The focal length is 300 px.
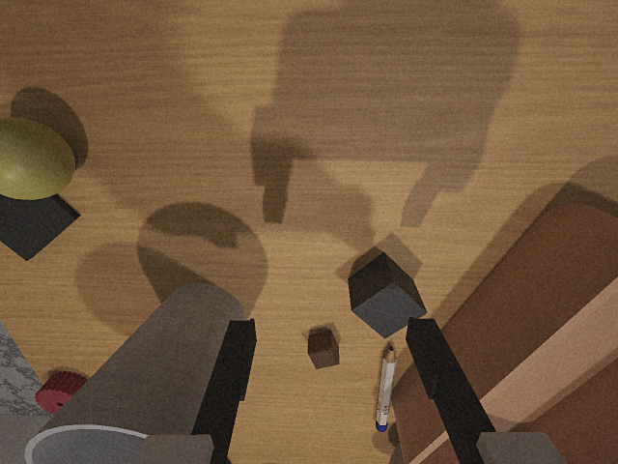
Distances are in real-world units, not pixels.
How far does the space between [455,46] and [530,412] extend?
30.9cm

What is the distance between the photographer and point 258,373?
267 millimetres

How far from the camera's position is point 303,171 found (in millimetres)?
179

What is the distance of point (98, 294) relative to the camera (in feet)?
0.76

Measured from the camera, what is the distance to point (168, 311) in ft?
0.62

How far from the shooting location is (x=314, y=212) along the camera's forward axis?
191 mm

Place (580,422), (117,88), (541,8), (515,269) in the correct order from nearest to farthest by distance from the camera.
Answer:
(541,8), (117,88), (515,269), (580,422)

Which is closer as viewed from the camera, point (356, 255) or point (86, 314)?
point (356, 255)

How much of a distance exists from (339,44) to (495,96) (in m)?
0.09

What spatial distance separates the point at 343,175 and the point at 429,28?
82mm

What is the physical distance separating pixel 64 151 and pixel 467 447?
8.84 inches

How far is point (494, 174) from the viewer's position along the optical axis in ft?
0.57

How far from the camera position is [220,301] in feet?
0.70

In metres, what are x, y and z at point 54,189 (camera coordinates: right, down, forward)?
(-0.139, -0.023, 0.164)

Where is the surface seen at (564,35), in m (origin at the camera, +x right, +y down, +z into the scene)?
(0.121, -0.093, 0.142)

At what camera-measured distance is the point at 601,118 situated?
15.8 cm

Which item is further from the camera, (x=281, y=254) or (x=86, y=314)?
(x=86, y=314)
